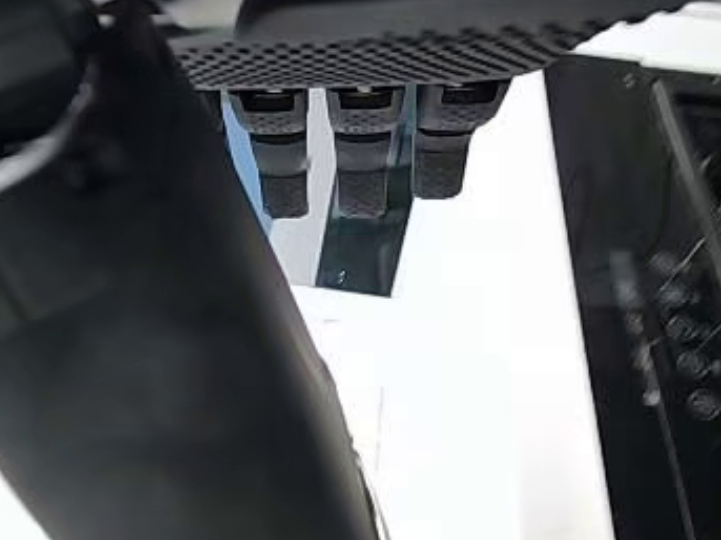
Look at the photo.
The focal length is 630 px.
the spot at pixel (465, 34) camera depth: 0.065 m
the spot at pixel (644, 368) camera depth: 0.328 m
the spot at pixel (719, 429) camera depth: 0.317 m
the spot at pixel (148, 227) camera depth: 0.049 m
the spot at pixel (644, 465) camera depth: 0.296 m
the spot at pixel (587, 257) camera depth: 0.365 m
